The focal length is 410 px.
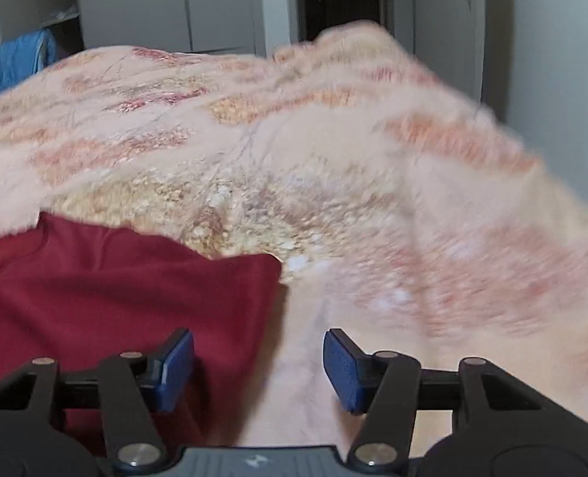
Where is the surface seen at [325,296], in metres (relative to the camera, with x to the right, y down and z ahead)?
(0.018, 0.033, 0.227)

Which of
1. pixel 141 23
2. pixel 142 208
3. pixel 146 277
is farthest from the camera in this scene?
pixel 141 23

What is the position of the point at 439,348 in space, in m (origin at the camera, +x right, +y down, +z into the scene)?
(0.072, 0.054, 0.186)

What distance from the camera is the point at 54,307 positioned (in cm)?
21.3

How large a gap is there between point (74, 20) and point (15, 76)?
81.9 cm

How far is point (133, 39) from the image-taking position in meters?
2.35

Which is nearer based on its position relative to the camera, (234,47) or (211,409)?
(211,409)

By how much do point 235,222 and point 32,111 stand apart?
3.019 ft

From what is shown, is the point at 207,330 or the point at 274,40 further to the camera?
the point at 274,40

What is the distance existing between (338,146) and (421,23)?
2.32 metres

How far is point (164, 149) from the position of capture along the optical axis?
1.513 ft

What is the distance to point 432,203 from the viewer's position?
0.30 meters

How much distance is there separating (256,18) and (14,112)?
1.82 metres

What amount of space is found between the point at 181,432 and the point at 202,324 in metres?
0.08

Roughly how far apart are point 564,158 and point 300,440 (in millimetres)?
1899

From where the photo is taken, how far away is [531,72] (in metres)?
1.67

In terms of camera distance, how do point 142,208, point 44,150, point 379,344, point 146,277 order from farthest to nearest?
point 44,150 > point 142,208 > point 146,277 > point 379,344

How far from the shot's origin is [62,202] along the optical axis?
0.36 metres

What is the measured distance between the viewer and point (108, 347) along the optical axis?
185mm

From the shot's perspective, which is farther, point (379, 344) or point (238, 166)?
point (238, 166)

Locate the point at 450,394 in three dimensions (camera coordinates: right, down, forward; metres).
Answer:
(0.039, 0.038, 0.088)

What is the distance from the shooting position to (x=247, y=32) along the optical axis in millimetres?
2352

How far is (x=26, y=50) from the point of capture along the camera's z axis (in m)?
1.95
